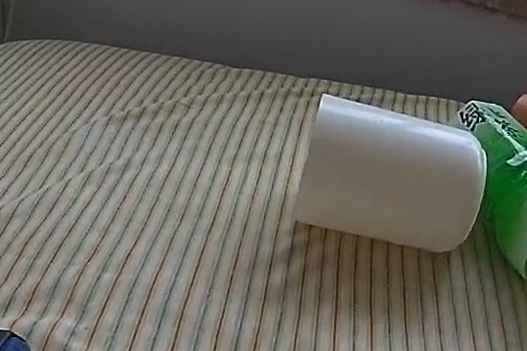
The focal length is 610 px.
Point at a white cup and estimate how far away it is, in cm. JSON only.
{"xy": [386, 176], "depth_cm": 30.4}
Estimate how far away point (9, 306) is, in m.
0.26
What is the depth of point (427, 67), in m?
0.59
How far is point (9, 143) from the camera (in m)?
0.37
